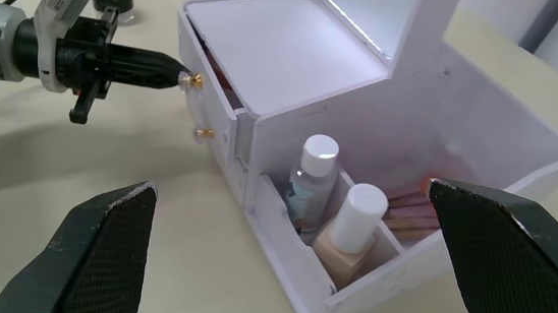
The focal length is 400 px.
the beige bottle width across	3.0 cm
